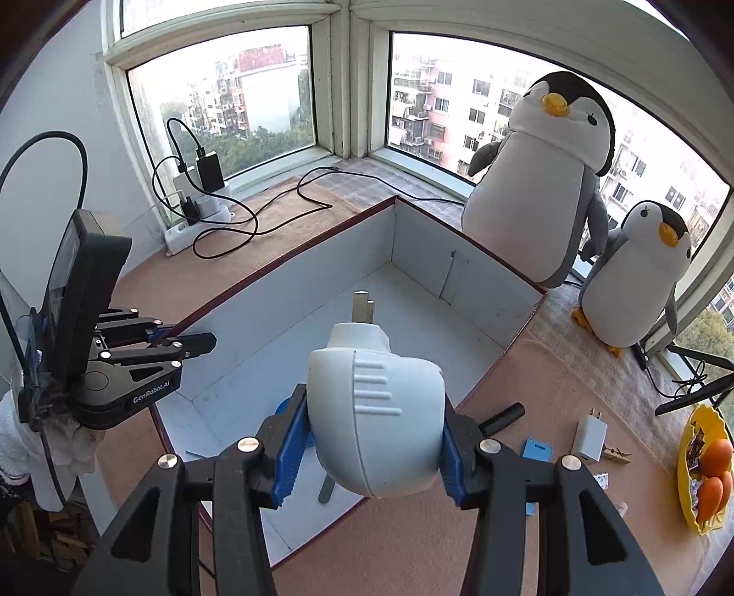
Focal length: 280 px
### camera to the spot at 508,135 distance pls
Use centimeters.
The depth is 27.2 cm.

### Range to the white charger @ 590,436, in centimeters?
21.4 cm or so.

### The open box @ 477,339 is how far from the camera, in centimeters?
Somewhere near 30.8 cm.

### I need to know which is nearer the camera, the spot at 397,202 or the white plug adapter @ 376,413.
Closer: the white plug adapter @ 376,413

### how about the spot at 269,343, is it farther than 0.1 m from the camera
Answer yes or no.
yes

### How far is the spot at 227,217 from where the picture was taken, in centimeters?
42.6 cm.

